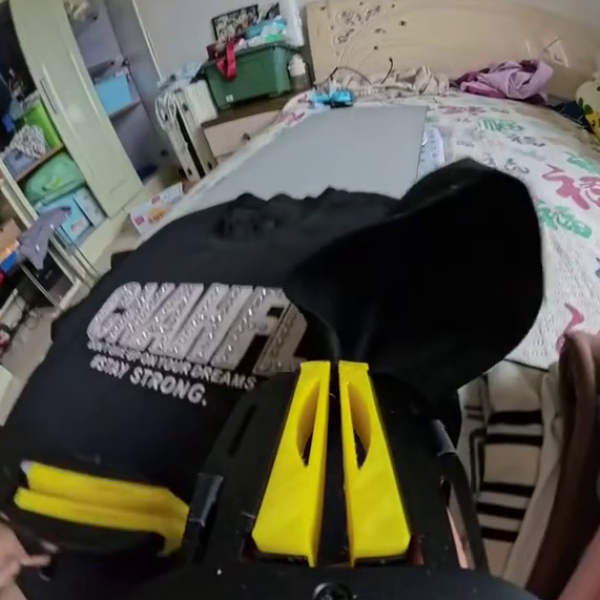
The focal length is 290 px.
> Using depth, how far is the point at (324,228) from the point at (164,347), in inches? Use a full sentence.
A string stretched from the point at (324,228) to the point at (164,347) would measure 10.6 inches.
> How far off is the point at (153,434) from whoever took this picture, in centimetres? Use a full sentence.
In camera coordinates, the point at (153,434) has a depth of 25.9 centimetres.
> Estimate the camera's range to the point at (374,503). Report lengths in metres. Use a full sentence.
The camera is separated from the point at (374,503) by 0.056 metres.
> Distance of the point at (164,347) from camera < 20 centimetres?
nope
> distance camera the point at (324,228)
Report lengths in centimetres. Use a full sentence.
In this image, the depth of the point at (324,228) is roughly 43.3 centimetres.
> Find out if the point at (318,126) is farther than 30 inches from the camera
yep
